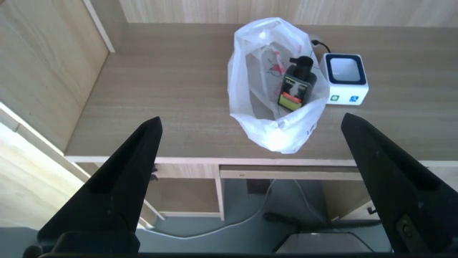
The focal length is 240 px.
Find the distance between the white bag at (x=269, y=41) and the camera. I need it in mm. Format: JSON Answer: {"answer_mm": 593}
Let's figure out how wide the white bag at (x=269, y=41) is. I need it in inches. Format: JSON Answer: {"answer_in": 8.4}
